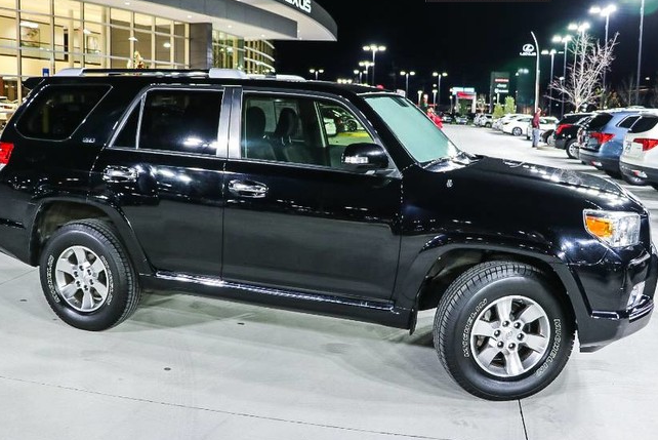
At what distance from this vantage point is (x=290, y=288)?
4.83 meters

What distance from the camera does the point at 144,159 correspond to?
518 centimetres

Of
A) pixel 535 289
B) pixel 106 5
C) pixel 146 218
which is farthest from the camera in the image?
pixel 106 5

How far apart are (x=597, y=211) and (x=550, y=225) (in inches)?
11.7

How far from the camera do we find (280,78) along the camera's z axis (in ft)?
17.3

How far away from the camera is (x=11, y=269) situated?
284 inches

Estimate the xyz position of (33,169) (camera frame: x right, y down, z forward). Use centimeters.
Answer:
(-224, -38, 551)

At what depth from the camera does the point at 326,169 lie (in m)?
4.74

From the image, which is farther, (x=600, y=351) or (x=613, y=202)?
(x=600, y=351)

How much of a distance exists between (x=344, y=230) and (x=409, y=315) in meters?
0.67

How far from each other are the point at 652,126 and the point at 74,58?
26236 mm

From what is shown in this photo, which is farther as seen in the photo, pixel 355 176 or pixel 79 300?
pixel 79 300

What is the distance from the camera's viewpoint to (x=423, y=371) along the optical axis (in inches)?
191

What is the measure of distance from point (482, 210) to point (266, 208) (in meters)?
1.40

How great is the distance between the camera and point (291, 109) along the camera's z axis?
5.23 meters

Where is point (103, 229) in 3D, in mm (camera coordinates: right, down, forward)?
(-1641, 67, 5292)

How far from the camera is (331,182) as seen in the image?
467 centimetres

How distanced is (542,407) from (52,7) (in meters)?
31.3

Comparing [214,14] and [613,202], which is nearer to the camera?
[613,202]

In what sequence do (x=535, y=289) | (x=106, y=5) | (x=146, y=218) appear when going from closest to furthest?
1. (x=535, y=289)
2. (x=146, y=218)
3. (x=106, y=5)

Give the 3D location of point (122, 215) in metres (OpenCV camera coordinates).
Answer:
(-1.48, -0.03, 5.21)

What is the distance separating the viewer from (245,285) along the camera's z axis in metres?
4.96

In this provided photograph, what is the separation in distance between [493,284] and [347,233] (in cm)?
95
